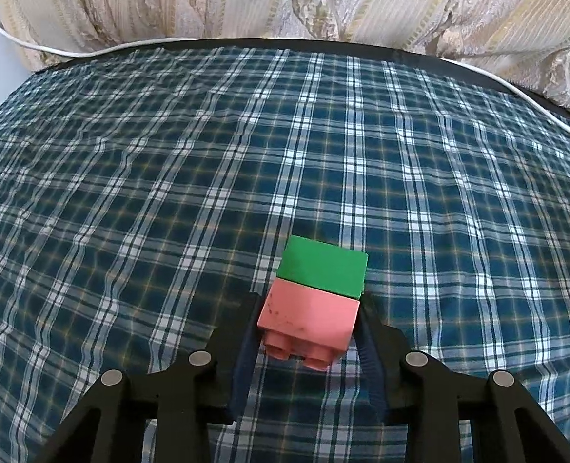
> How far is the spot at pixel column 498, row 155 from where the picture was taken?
0.196 meters
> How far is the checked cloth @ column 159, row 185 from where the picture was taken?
0.173 meters
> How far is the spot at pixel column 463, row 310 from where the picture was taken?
0.126 meters
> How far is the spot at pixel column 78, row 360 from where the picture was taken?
0.111 meters
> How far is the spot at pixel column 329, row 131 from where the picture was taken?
0.202 meters
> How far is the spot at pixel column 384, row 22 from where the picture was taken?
0.270 meters
